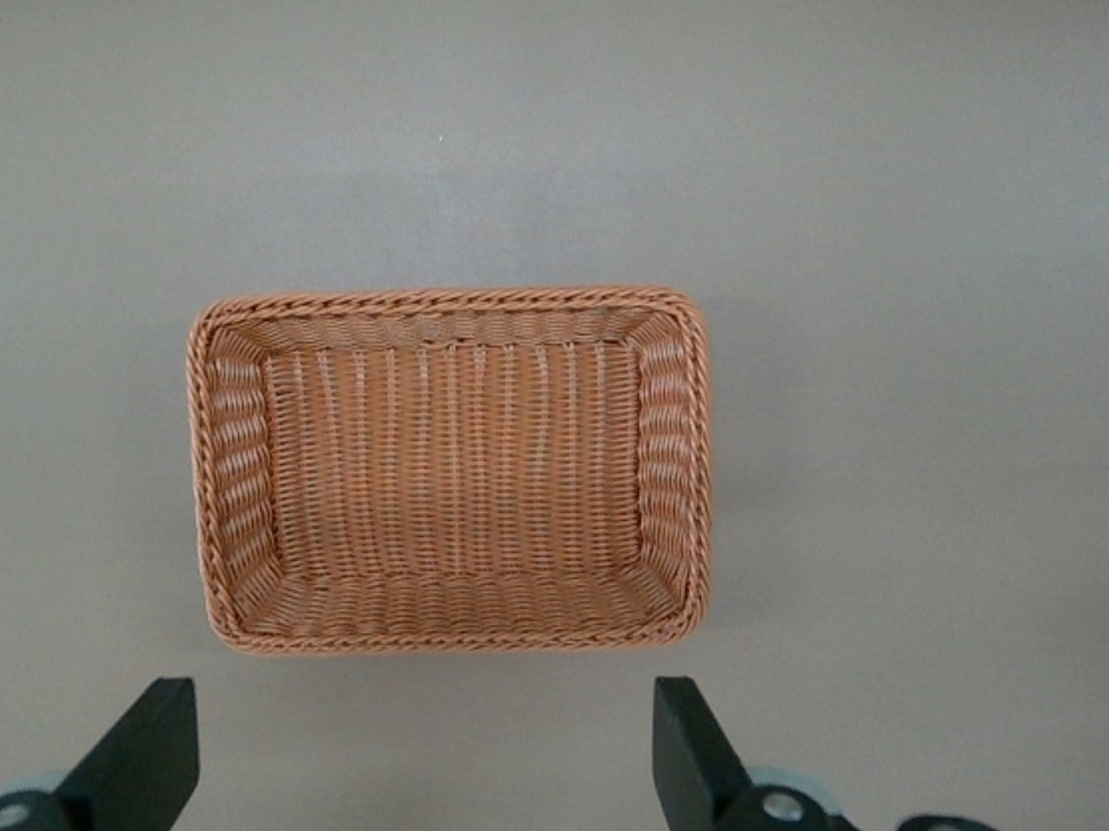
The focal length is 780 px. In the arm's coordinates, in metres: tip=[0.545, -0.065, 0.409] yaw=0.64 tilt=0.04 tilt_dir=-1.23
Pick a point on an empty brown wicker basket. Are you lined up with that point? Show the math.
Empty brown wicker basket: at (452, 302)
Spot straight below the gripper: (468, 417)
Offset right in the image ≈ -0.008 m
Offset up in the image ≈ 0.083 m
Image right, in the arm's axes = (cos(yaw), sin(yaw)) = (cos(0.64), sin(0.64)) = (0.802, 0.597)
Image up, in the arm's axes = (-sin(yaw), cos(yaw)) = (-0.597, 0.802)
Move = offset right · image right + offset up · image up = -0.008 · (0.802, 0.597) + 0.083 · (-0.597, 0.802) = (-0.056, 0.062) m
Goal = tip + move = (0.545, -0.065) + (-0.056, 0.062) = (0.489, -0.003) m
Length of the move = √((-0.056)² + 0.062²) = 0.084 m
Lined up (within 0.02 m)? 0.084 ≥ 0.02, so no
